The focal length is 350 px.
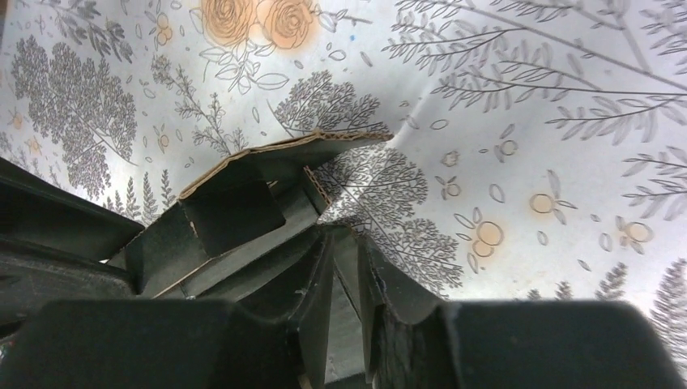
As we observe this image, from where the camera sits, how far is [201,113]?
0.209 metres

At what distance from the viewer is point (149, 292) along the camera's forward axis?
0.137 m

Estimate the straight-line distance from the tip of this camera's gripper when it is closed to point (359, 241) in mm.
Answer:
6

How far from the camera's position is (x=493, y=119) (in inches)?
5.68

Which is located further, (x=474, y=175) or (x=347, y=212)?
(x=347, y=212)

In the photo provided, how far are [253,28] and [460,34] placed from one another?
0.107 m

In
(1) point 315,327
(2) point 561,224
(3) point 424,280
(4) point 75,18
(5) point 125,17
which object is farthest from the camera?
(4) point 75,18

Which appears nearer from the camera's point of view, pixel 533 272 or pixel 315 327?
pixel 315 327

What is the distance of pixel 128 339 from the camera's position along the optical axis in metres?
0.031

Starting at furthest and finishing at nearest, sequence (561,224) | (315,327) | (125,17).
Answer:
1. (125,17)
2. (561,224)
3. (315,327)

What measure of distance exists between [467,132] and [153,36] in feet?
0.647

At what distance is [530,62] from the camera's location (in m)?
0.136

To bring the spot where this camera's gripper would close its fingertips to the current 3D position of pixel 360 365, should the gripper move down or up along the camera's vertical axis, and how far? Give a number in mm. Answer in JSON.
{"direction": "down", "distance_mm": 73}

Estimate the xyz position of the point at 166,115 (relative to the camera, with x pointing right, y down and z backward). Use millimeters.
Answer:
(-115, -53, -222)

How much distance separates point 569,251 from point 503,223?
27 millimetres

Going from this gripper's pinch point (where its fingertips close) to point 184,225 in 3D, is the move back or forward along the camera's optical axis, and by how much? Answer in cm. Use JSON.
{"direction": "back", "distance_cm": 2.3}

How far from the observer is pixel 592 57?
0.417ft

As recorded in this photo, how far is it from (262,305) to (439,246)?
107 millimetres

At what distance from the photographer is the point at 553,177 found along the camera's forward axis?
139 mm

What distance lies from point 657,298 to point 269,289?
14.4 centimetres

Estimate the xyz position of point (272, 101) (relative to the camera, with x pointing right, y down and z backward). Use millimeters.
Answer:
(-40, -52, -187)

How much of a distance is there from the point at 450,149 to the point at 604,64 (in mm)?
62

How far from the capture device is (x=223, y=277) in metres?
0.210

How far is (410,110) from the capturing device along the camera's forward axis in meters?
0.158

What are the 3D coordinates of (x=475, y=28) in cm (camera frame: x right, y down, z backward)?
(5.2, -6.9, -14.2)

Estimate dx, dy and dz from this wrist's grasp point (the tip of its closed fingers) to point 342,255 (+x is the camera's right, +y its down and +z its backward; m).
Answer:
(-0.002, 0.012, -0.035)

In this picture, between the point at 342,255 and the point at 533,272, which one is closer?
the point at 533,272
